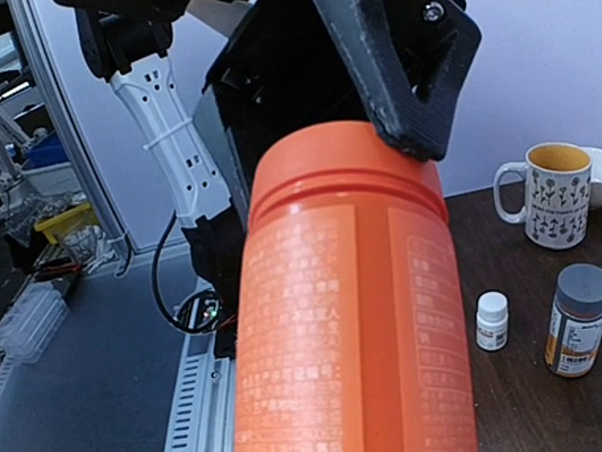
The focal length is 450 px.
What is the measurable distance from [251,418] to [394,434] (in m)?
0.026

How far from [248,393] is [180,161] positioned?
426 millimetres

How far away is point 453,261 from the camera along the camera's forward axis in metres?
0.091

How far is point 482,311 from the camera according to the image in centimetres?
41.1

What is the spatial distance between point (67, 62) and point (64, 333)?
16.86 inches

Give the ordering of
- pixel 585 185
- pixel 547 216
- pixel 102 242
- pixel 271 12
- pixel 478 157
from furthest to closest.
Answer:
pixel 102 242 > pixel 478 157 > pixel 547 216 > pixel 585 185 > pixel 271 12

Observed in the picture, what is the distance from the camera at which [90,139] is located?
68.8 cm

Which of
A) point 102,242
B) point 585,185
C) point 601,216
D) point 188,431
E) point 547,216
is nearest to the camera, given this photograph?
point 188,431

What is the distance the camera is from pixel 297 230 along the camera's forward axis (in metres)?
0.086

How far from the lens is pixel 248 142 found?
0.501ft

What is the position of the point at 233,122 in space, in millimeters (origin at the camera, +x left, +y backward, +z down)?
(24, -155, -36)

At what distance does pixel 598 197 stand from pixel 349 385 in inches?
24.51

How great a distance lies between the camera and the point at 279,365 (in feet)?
0.246

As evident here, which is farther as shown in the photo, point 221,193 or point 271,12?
point 221,193

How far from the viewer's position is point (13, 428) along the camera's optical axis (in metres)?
0.496

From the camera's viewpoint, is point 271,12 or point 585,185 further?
point 585,185

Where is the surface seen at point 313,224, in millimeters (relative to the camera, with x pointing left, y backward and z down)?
(-2, -85, 0)

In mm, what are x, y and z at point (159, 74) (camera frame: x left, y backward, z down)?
(156, -454, -164)

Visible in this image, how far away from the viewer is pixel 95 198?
0.730 meters

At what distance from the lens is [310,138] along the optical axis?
9.7cm

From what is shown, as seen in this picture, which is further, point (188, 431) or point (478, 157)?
point (478, 157)

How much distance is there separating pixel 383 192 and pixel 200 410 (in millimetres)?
446
